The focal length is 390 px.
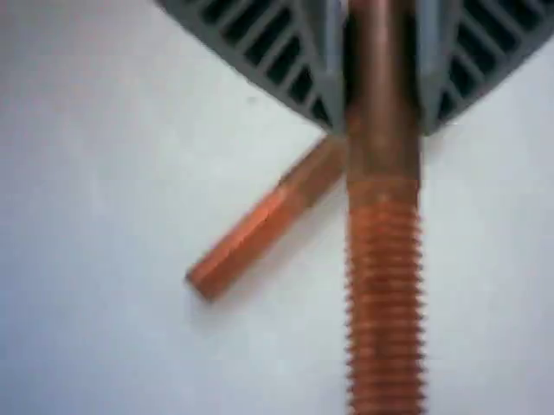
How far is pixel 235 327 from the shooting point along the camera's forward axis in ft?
0.78

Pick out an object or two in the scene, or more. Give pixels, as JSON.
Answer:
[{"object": "copper-coloured bolt", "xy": [385, 286]}]

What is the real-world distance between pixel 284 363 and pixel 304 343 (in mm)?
21

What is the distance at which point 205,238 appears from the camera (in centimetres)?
21.3

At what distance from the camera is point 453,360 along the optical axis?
248 mm

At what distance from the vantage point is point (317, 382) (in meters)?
0.26

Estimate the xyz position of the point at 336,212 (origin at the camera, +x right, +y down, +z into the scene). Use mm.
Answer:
(35, 5, 202)

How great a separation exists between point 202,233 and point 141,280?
4.9cm

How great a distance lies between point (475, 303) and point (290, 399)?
0.439 feet

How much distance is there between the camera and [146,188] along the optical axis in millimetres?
201

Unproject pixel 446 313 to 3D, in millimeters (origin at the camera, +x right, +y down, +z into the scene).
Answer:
(104, 65, 231)

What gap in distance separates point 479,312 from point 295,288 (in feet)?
0.36

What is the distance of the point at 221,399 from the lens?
0.876ft

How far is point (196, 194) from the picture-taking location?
0.661 feet

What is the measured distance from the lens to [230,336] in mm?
242
